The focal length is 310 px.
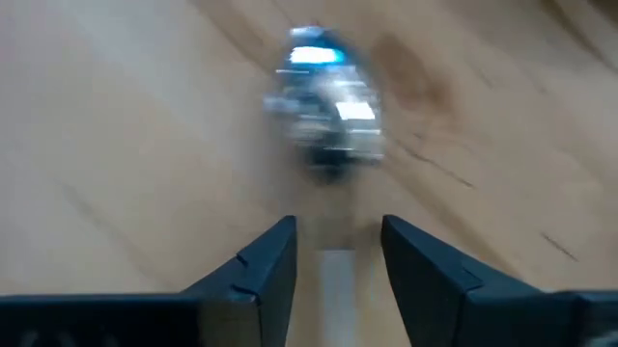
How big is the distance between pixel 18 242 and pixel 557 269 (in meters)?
0.185

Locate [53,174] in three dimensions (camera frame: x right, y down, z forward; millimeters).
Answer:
(-86, 0, 102)

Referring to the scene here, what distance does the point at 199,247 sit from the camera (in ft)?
0.346

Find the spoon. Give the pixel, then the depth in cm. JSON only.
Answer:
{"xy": [323, 106], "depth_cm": 10.0}

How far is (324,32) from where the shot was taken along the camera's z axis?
0.104 meters

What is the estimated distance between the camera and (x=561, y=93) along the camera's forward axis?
4.29 inches

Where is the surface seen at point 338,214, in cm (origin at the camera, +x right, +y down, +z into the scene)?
(0.8, 1.3, 10.7)

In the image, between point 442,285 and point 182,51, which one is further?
point 182,51

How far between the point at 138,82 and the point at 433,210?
10.8 centimetres

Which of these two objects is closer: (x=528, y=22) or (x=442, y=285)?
(x=442, y=285)

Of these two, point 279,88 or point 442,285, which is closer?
point 442,285

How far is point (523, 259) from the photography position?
0.110 meters

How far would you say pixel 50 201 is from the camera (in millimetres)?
103

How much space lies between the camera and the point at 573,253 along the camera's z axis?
111mm

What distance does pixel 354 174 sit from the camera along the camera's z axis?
10.7cm

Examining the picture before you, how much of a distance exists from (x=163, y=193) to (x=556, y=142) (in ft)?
0.449

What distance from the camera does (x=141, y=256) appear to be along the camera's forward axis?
10.5cm

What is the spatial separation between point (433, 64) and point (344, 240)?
0.067 meters
